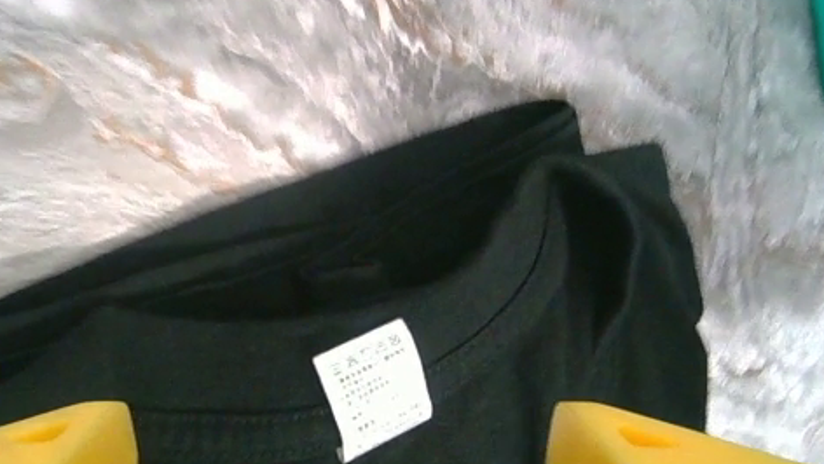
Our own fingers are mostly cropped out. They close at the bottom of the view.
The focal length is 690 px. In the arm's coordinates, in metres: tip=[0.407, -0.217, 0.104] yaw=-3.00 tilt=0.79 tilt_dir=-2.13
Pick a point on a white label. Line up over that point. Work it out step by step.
White label: at (370, 375)
Where the gripper would land: (174, 378)
Offset right in the picture ≈ 0.045 m
Offset up in the picture ≈ -0.002 m
Picture right, in the arm's axes = (cos(yaw), sin(yaw)) = (cos(-3.00), sin(-3.00)) = (-0.990, -0.141)
Picture up, in the arm's axes = (-sin(yaw), cos(yaw)) = (0.141, -0.990)
Move = offset right · picture right + offset up · picture up = 0.045 · (-0.990, -0.141) + (-0.002) · (0.141, -0.990) = (-0.045, -0.004) m
New position = tip + move = (0.407, -0.217) + (-0.045, -0.004) = (0.362, -0.221) m
Length of the move = √((-0.045)² + (-0.004)²) = 0.045 m
Lined up before the move (within 0.02 m)? 0.045 ≥ 0.02, so no
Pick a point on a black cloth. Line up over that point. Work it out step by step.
Black cloth: at (535, 266)
Where the gripper would land: (174, 378)
Offset right in the picture ≈ 0.097 m
Offset up in the picture ≈ 0.024 m
Picture right, in the arm's axes = (cos(yaw), sin(yaw)) = (cos(-3.00), sin(-3.00)) = (-0.990, -0.141)
Picture up, in the arm's axes = (-sin(yaw), cos(yaw)) = (0.141, -0.990)
Move = offset right · picture right + offset up · picture up = 0.097 · (-0.990, -0.141) + 0.024 · (0.141, -0.990) = (-0.093, -0.037) m
New position = tip + move = (0.407, -0.217) + (-0.093, -0.037) = (0.314, -0.254) m
Length of the move = √((-0.093)² + (-0.037)²) = 0.100 m
Lined up before the move (within 0.02 m)? 0.100 ≥ 0.02, so no
